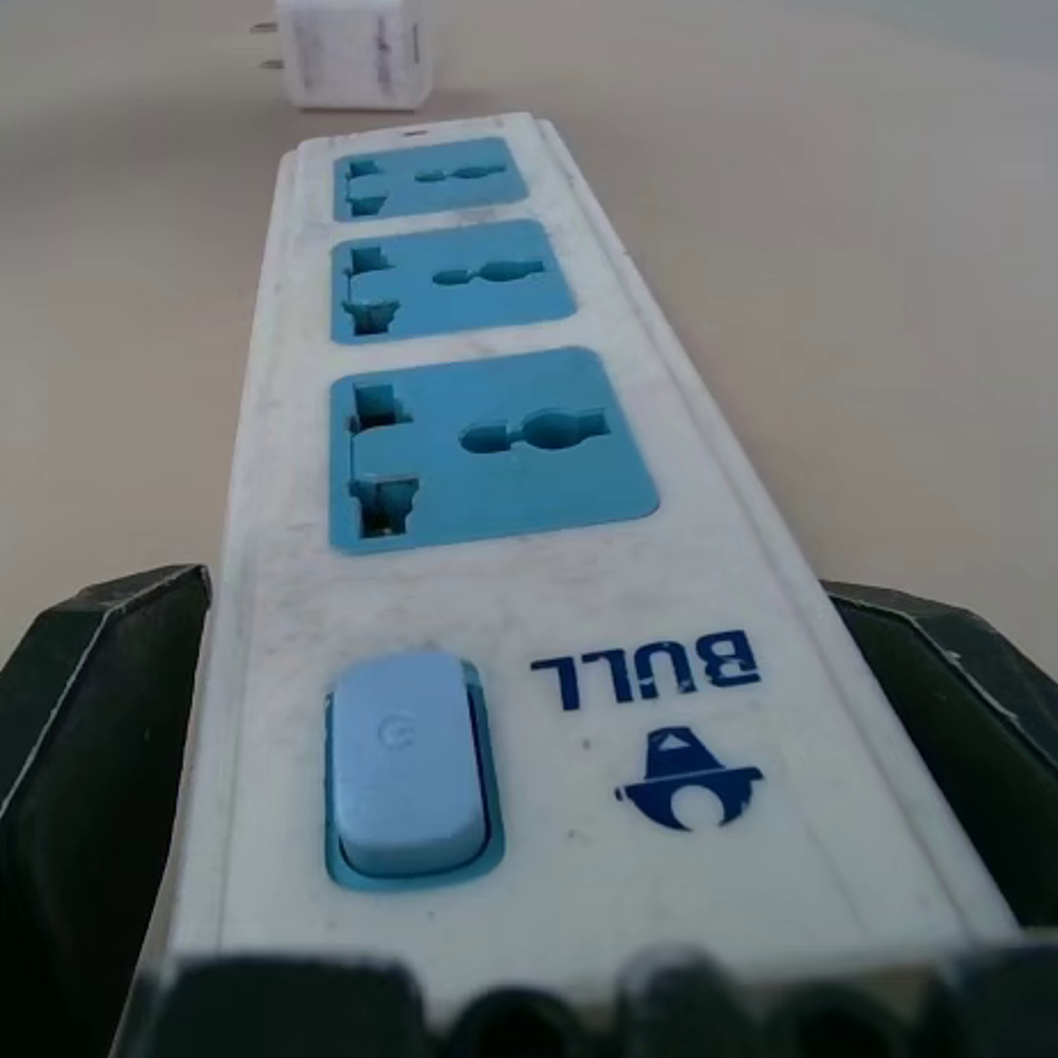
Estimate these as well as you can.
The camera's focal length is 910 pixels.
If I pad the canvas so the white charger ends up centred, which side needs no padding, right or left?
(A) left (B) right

(B) right

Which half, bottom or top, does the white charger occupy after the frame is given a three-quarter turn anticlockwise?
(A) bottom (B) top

(B) top

